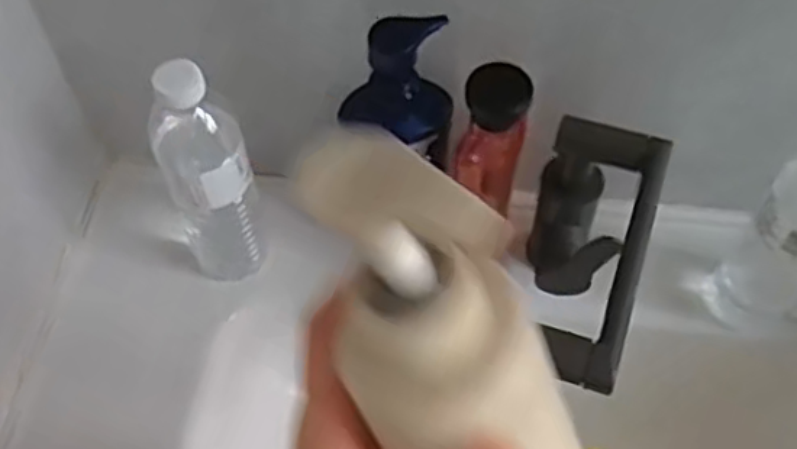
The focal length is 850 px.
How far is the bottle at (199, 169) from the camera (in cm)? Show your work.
Edges: (164, 61), (249, 275)
Physical span ≈ 16.9 cm
Apparent span = sqrt((249 - 164)^2 + (275 - 61)^2) = 230 px
Distance from the camera = focal length * physical span / apparent span = 850 * 16.9 / 230 = 62.5 cm
